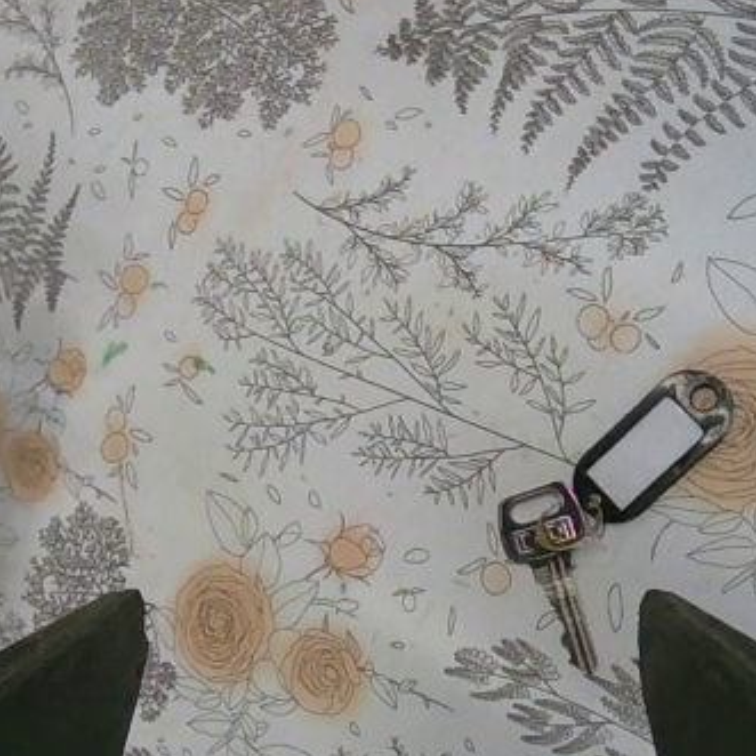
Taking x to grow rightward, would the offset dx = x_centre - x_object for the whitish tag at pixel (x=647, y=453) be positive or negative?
Negative.
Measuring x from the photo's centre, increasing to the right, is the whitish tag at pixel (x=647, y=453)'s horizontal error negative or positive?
Positive.
